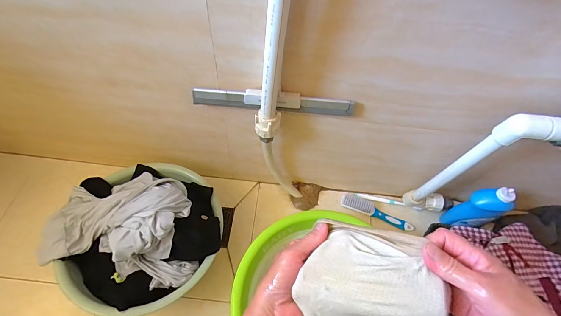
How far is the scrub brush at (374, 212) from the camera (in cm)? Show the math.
Edges: (341, 199), (414, 227)
Real span across the line of sight: about 20.2 cm
Span in pixels = sqrt((414 - 341)^2 + (227 - 199)^2) = 78 px
Focal length: about 280 px
Distance = focal length * real span / span in pixels = 280 * 20.2 / 78 = 72.5 cm
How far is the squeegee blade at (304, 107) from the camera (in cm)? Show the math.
Edges: (191, 94), (354, 107)
Real span across the line of sight: about 29.4 cm
Span in pixels = sqrt((354 - 191)^2 + (107 - 94)^2) = 164 px
Distance = focal length * real span / span in pixels = 280 * 29.4 / 164 = 50.2 cm
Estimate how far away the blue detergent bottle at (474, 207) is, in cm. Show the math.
Edges: (444, 224), (514, 189)
Real span across the line of sight: about 18.2 cm
Span in pixels = sqrt((514 - 444)^2 + (224 - 189)^2) = 78 px
Distance = focal length * real span / span in pixels = 280 * 18.2 / 78 = 65.3 cm
